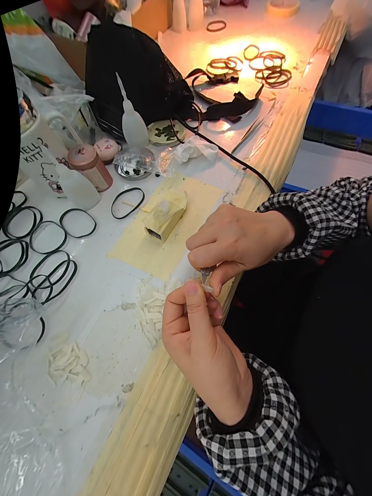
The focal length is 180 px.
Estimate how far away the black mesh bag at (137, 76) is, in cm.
35.0
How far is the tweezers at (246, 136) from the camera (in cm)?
36.7
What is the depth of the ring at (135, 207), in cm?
31.7
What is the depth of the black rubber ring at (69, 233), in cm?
30.3
